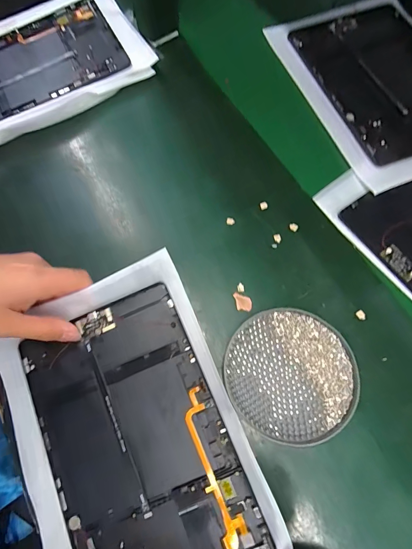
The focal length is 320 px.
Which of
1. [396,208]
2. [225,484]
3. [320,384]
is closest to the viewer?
[225,484]

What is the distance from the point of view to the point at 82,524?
0.264 meters

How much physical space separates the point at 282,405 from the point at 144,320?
14.6 centimetres

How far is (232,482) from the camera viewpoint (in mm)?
274

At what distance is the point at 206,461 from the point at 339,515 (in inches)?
4.70

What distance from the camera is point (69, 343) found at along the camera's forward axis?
29.5 cm

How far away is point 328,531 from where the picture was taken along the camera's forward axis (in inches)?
11.09

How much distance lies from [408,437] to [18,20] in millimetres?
697

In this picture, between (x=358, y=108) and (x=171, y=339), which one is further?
(x=358, y=108)

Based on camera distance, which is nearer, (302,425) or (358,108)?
(302,425)

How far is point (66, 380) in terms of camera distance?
0.957 ft

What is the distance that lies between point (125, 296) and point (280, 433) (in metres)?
0.184

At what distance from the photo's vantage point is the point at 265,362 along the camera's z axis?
0.308 metres

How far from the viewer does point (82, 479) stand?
0.271 metres

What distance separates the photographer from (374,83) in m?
0.416

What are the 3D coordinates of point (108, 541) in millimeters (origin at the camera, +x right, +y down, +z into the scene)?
(-84, 223, 263)

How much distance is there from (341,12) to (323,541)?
602mm

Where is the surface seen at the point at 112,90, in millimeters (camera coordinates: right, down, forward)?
(-124, -237, 394)

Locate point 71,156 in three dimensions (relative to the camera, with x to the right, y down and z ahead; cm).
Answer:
(-17.1, -14.8, 37.8)

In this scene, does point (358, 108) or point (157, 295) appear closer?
point (157, 295)

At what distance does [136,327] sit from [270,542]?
0.202 meters

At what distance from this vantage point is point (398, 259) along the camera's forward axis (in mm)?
351

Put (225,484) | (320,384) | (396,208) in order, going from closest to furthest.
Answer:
1. (225,484)
2. (320,384)
3. (396,208)
